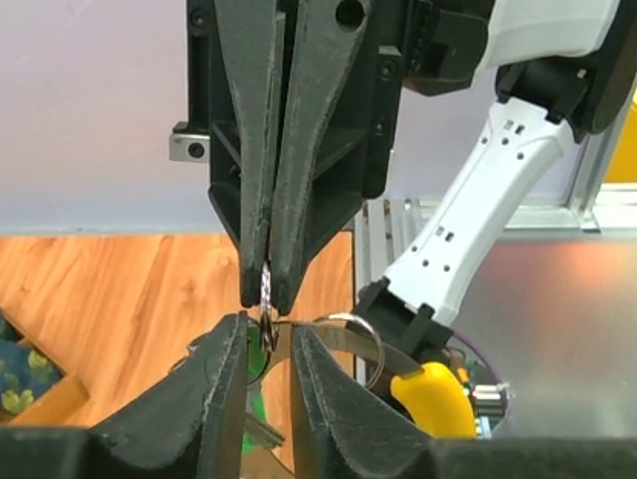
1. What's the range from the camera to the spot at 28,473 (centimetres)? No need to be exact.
3
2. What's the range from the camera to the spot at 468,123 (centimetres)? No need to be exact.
79
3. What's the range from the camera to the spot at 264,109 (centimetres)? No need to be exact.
15
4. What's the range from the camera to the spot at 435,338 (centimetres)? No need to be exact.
52
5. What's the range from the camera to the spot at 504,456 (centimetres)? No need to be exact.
3
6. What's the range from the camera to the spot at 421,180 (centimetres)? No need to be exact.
85
